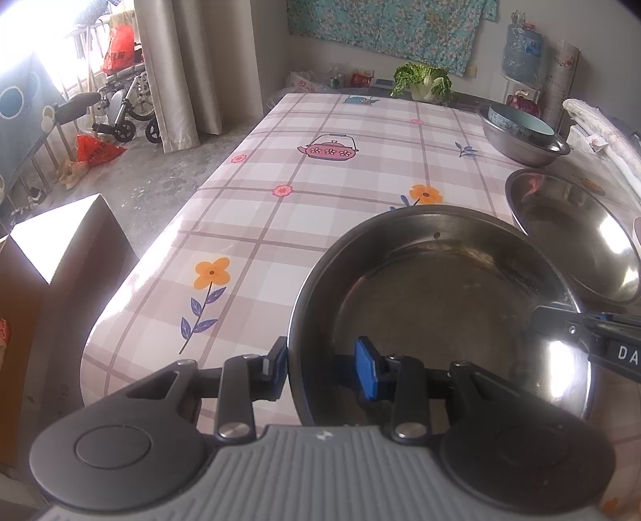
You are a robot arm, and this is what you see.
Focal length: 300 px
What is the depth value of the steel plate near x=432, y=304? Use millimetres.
178
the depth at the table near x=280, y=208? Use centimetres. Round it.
29
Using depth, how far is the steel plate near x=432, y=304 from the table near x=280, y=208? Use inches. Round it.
7
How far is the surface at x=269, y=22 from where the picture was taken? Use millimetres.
1313
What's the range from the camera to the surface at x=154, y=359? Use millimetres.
185
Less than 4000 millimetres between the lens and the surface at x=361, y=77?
yes
